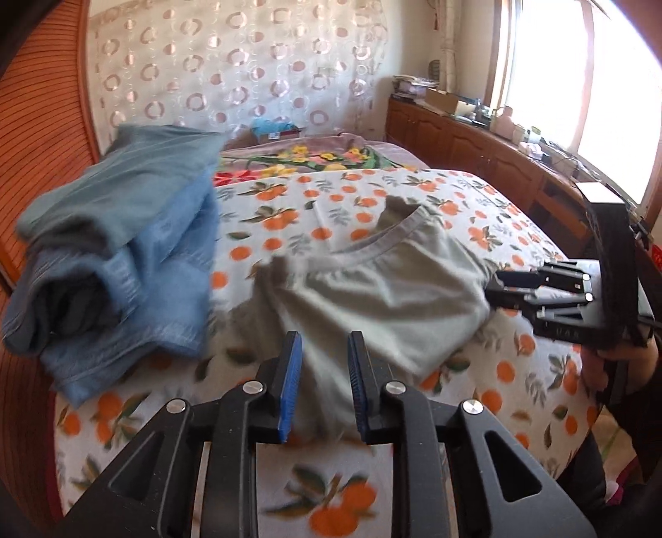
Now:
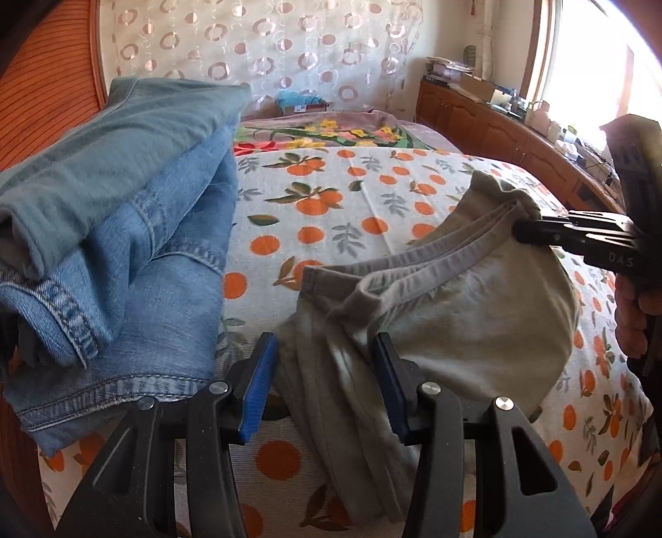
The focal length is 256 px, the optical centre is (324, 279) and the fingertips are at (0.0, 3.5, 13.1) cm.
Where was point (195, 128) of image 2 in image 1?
[188, 172]
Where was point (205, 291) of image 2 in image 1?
[198, 283]
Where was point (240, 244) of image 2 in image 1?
[222, 253]
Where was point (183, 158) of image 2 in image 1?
[182, 192]
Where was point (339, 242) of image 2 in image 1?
[293, 248]
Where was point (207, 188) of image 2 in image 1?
[197, 213]
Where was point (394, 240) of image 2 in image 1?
[335, 243]
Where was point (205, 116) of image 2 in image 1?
[194, 162]
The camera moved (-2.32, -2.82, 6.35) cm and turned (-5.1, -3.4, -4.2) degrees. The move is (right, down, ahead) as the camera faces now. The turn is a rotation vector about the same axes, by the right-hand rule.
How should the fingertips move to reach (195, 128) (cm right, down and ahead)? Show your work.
In image 1: (188, 172)
Lens distortion: too large to triangulate
Depth ~ 11.1 cm
Right of the camera ~ -7.2 cm
Down from the camera ~ -8.4 cm
Offset = (right, down, depth) - fingertips = (-7.2, -8.4, 11.1) - (0.0, 3.5, 13.1) = (-7.2, -11.9, -2.0) cm
Between the fingers? no
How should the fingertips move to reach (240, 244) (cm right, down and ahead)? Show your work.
In image 1: (222, 253)
Lens distortion: too large to triangulate
Depth ~ 18.0 cm
Right of the camera ~ -6.2 cm
Down from the camera ~ -2.5 cm
Offset = (right, down, depth) - fingertips = (-6.2, -2.5, 18.0) - (0.0, 3.5, 13.1) = (-6.2, -6.0, 4.9) cm
Between the fingers? no
